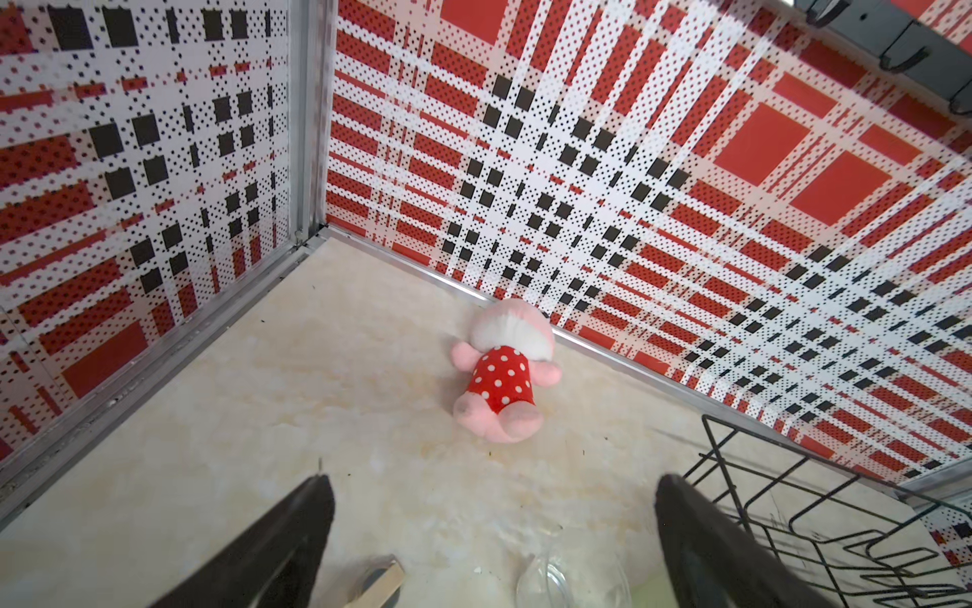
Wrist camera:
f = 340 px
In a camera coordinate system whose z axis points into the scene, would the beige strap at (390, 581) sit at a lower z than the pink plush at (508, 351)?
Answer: yes
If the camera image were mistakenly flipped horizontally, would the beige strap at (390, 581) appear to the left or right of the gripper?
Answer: right
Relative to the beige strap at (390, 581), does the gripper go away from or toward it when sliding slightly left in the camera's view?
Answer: toward
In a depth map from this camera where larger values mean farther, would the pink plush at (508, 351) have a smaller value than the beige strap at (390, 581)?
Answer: no
